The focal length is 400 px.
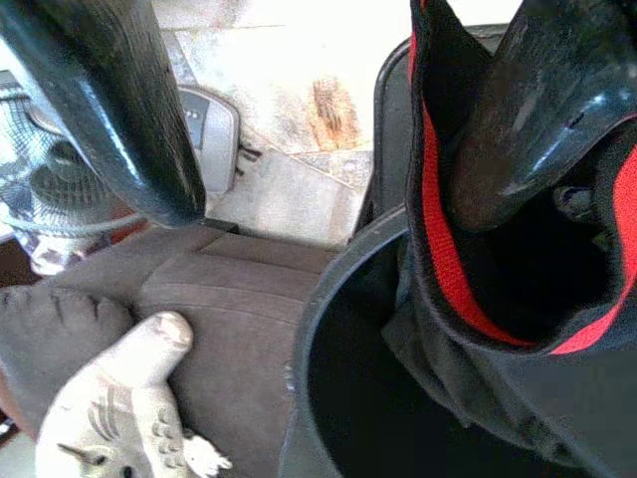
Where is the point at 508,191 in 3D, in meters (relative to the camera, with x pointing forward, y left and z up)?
(0.073, -0.036, 0.010)

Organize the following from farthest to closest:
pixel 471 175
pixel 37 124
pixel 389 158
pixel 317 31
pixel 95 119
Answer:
pixel 317 31 → pixel 37 124 → pixel 389 158 → pixel 471 175 → pixel 95 119

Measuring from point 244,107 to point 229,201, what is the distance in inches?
9.18

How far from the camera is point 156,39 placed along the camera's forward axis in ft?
0.23

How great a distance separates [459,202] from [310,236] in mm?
858

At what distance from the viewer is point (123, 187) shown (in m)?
0.07

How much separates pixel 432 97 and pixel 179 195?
0.06m

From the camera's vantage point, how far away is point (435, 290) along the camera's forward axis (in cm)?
8.9

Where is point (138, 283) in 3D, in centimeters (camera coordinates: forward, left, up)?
(73.1, 32.2, -6.9)

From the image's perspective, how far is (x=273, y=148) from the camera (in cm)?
89.3

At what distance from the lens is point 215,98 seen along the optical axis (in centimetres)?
85.2

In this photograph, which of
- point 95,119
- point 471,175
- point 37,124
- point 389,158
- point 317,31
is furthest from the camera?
point 317,31

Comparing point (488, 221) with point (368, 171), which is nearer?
point (488, 221)

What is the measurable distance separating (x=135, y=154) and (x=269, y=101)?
84.7 centimetres

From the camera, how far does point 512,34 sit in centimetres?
6.2

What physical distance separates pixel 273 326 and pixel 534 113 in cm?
57.9

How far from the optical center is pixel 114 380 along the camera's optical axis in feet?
2.02

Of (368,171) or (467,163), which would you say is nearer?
(467,163)

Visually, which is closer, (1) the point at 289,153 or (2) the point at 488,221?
(2) the point at 488,221

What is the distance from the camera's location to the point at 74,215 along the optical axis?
0.61 meters

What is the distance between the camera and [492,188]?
7.5 centimetres

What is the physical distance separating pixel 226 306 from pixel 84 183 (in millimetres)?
298

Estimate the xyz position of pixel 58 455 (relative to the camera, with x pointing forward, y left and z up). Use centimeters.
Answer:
(60.3, 38.8, -31.9)
